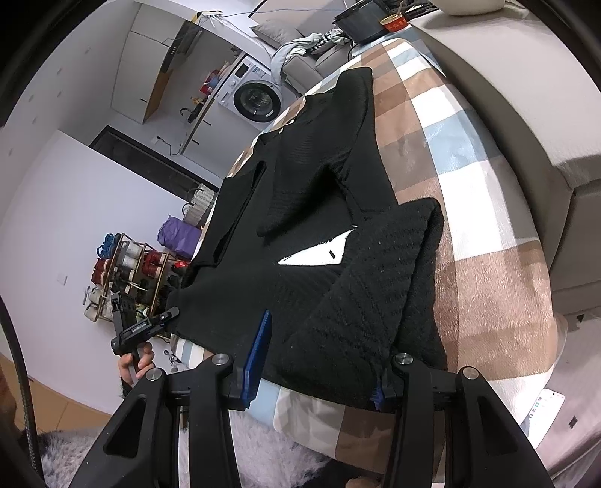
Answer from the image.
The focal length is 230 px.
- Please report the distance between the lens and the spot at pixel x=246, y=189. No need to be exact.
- Roughly 0.4 metres from the viewpoint.
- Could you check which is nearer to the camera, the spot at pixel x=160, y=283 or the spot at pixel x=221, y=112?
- The spot at pixel x=160, y=283, it seems.
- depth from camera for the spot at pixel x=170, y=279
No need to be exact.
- Looks like 1.6 metres.
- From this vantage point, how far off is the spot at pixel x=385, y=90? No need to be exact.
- 0.2 metres.
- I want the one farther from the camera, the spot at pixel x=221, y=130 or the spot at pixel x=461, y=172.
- Farther: the spot at pixel x=221, y=130
